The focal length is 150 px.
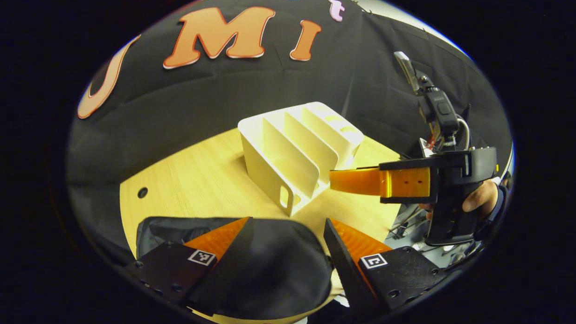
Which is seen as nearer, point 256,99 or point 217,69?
point 217,69

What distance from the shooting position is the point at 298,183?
1.328ft

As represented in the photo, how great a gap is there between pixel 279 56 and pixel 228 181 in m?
0.624

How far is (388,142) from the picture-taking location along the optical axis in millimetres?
1052

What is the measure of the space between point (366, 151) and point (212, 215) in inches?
25.67

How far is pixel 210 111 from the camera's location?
1.682 ft

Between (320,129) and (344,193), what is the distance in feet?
0.787

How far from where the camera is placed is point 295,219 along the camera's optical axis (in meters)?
0.352

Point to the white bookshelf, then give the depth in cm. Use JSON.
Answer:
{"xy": [300, 152], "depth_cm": 34.1}

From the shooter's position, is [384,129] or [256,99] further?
[384,129]

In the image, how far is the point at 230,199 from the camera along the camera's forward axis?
383 mm

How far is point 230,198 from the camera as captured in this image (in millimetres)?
384

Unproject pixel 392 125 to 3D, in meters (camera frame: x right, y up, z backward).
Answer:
(0.806, 0.332, -0.925)

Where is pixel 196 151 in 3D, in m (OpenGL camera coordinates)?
(-0.374, 0.052, -0.526)

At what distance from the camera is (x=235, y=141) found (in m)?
0.589

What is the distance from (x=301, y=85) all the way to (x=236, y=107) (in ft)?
1.292

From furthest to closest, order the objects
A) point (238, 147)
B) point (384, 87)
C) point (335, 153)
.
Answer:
point (384, 87)
point (238, 147)
point (335, 153)

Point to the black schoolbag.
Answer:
(271, 269)

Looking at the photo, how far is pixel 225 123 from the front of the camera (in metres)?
0.608

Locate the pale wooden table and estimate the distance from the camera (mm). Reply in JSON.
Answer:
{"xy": [197, 181], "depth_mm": 416}
